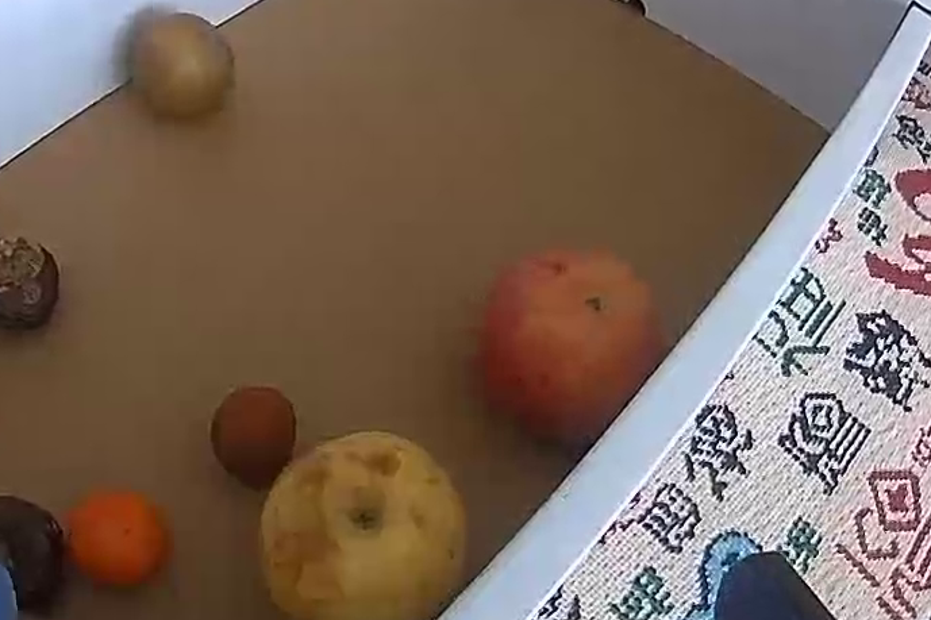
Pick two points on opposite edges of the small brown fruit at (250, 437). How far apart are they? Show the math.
True size ≈ 3.2 cm
Endpoints: (224, 470), (284, 395)
Size in the image = sqrt((284 - 224)^2 + (470 - 395)^2) = 96 px
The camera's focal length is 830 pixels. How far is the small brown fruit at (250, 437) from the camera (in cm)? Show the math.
Distance from the camera = focal length * true size / size in the image = 830 * 3.2 / 96 = 27.7 cm
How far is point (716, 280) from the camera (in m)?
0.332
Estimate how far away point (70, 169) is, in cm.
36.3
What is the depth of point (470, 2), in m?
0.429
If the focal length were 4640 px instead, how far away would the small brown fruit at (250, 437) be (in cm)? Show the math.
Distance from the camera = focal length * true size / size in the image = 4640 * 3.2 / 96 = 154.7 cm
